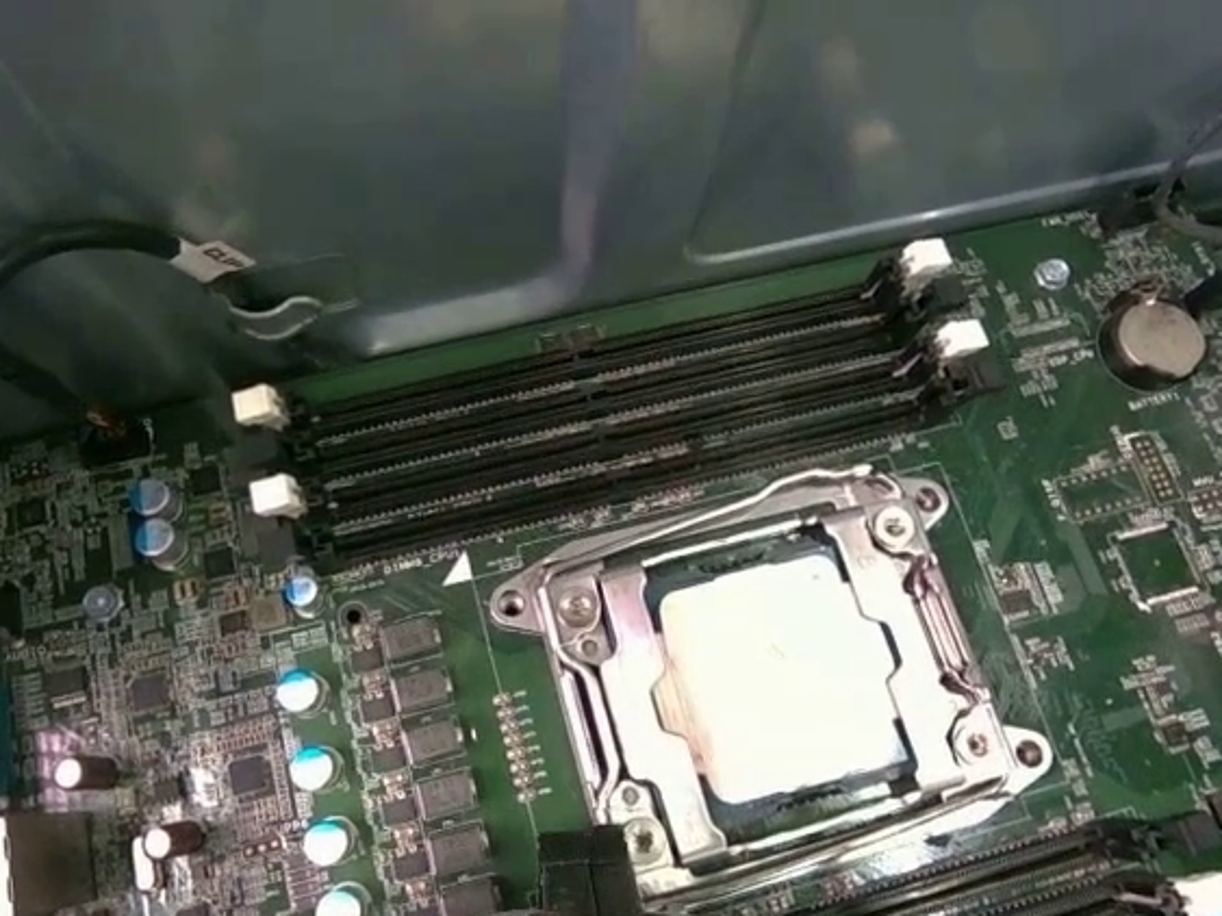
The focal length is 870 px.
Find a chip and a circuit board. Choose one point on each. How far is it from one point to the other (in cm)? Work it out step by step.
Chip: at (413, 639), depth ≈ 17.0 cm
Circuit board: at (1084, 543), depth ≈ 18.8 cm
Gap in the image plane ≈ 14.6 cm
Depth gap = 18.8 − 17.0 = 1.8 cm
Total distance = √(gap in the image plane² + depth gap²) = √(14.6² + 1.8²) = 14.7 cm
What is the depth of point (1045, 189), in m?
0.204
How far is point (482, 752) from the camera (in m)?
0.172
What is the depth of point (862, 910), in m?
0.163
